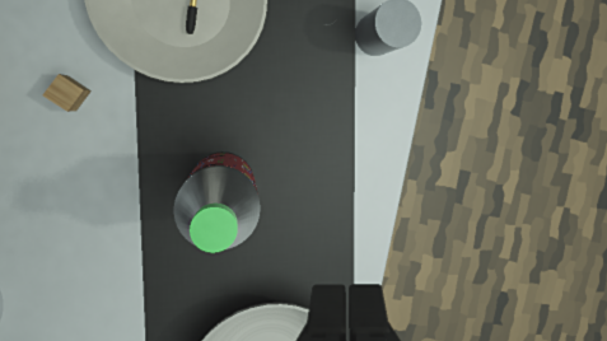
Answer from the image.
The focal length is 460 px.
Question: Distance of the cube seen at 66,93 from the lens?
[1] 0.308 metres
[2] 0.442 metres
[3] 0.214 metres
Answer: [2]

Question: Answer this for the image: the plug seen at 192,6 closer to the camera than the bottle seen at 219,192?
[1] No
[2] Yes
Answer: [1]

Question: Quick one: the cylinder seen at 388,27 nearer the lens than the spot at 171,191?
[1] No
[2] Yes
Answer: [2]

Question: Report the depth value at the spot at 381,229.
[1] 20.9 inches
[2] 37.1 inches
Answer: [1]

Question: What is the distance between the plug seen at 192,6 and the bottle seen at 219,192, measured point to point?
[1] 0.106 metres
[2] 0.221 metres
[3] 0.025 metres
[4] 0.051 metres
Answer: [2]

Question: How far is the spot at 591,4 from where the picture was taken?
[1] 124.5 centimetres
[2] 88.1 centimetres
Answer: [1]

